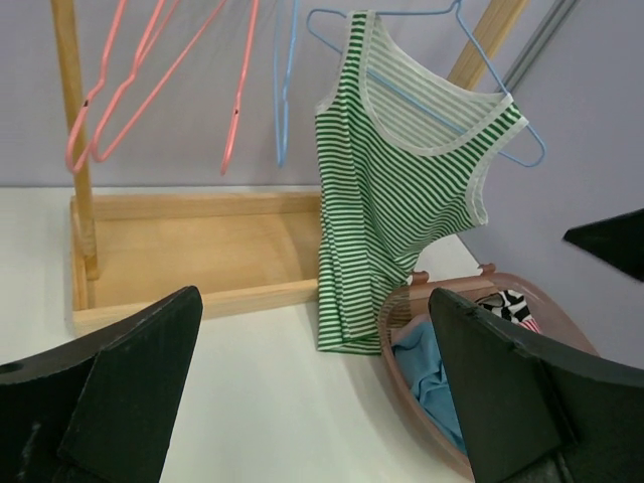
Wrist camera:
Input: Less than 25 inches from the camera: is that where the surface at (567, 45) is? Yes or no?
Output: No
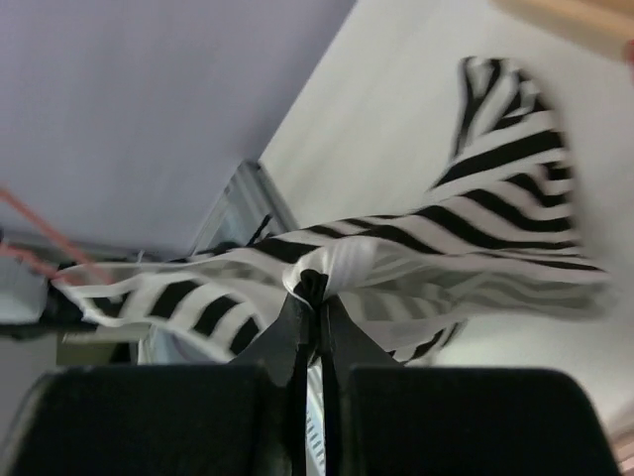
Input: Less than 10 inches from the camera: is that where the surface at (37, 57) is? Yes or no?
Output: No
